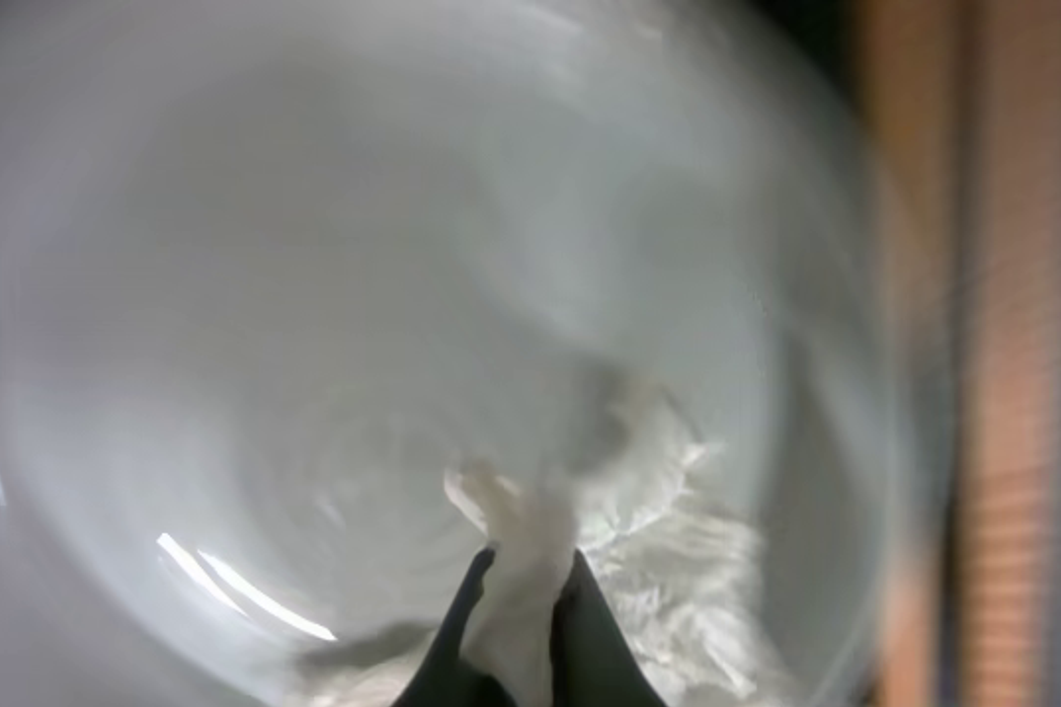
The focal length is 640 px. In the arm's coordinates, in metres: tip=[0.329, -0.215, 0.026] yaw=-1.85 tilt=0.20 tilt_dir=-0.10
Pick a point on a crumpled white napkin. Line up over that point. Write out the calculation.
Crumpled white napkin: pixel (678, 538)
Spot straight below the gripper: (538, 483)
Offset right in the image ≈ 0.029 m
Offset up in the image ≈ -0.011 m
Image right, in the arm's axes = (cos(yaw), sin(yaw)) = (cos(-1.85), sin(-1.85)) = (-0.276, -0.961)
Image up, in the arm's axes = (-sin(yaw), cos(yaw)) = (0.961, -0.276)
Move = offset right × image right + offset up × image up = 0.029 × (-0.276, -0.961) + (-0.011) × (0.961, -0.276) = (-0.019, -0.025) m
New position = tip + move = (0.329, -0.215) + (-0.019, -0.025) = (0.310, -0.240) m
Length of the move = √((-0.019)² + (-0.025)²) = 0.031 m
Lined up to begin with (within 0.02 m)? 0.031 ≥ 0.02, so no
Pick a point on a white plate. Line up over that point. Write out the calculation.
White plate: pixel (200, 297)
Spot straight below the gripper: (538, 483)
Offset right in the image ≈ -0.064 m
Offset up in the image ≈ 0.037 m
Image right, in the arm's axes = (cos(yaw), sin(yaw)) = (cos(-1.85), sin(-1.85)) = (-0.276, -0.961)
Image up, in the arm's axes = (-sin(yaw), cos(yaw)) = (0.961, -0.276)
Move = offset right × image right + offset up × image up = -0.064 × (-0.276, -0.961) + 0.037 × (0.961, -0.276) = (0.053, 0.051) m
New position = tip + move = (0.329, -0.215) + (0.053, 0.051) = (0.382, -0.164) m
Length of the move = √(0.053² + 0.051²) = 0.074 m
Lined up to begin with (within 0.02 m)? 0.074 ≥ 0.02, so no
